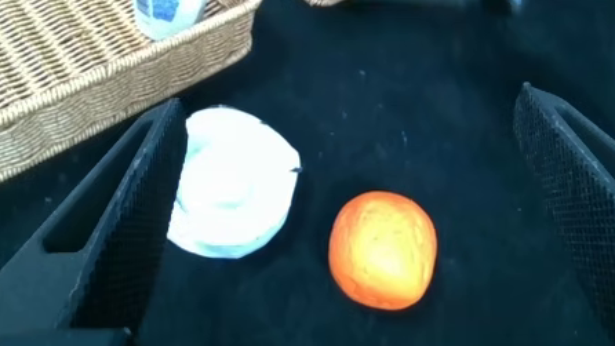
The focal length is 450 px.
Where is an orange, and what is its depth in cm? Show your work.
Location: (385, 248)
Opposite edges: (370, 306), (395, 193)
Size in pixels = sqrt((395 - 370)**2 + (306 - 193)**2) = 116 px
Physical size ~ 7.3 cm
Distance = focal length * physical size / size in pixels = 450 * 7.3 / 116 = 28.3 cm
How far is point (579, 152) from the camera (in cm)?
9.7
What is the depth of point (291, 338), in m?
0.29
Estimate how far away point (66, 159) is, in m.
0.32
